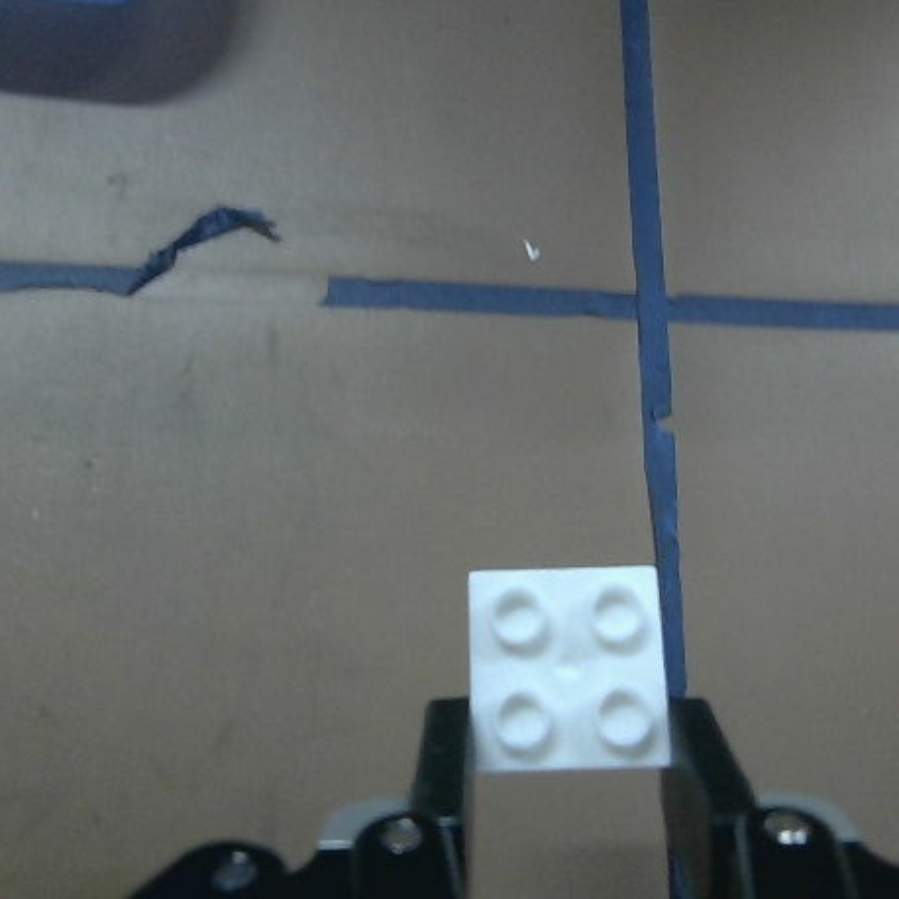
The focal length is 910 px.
### For my lab report, what is the width of the block, in cm? A rough figure will do. Just the number.
3

### Estimate the camera's range to the block. I need it in cm. A rough figure will do. Just the number.
15

